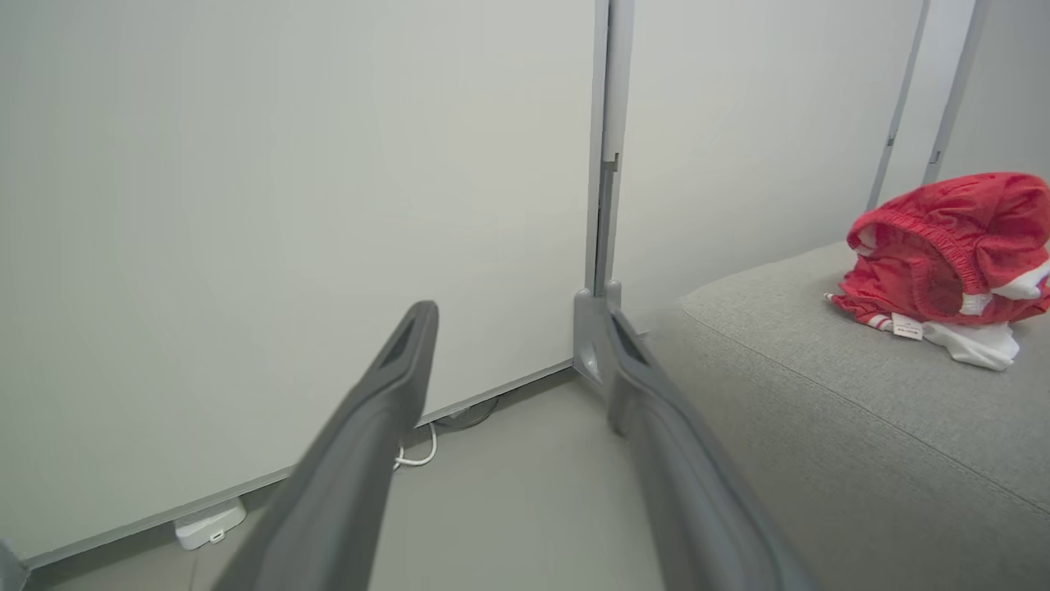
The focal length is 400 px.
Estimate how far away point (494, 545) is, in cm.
60.0
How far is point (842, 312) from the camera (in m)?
0.459
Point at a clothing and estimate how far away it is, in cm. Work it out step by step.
Pixel: (943, 250)
Edge pixels: (942, 181), (942, 322)
Span in pixels = 322 - 181 = 141 px
Real span: about 14.2 cm
Depth = focal length * real span / span in pixels = 400 * 14.2 / 141 = 40.3 cm
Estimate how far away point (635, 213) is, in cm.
82.1
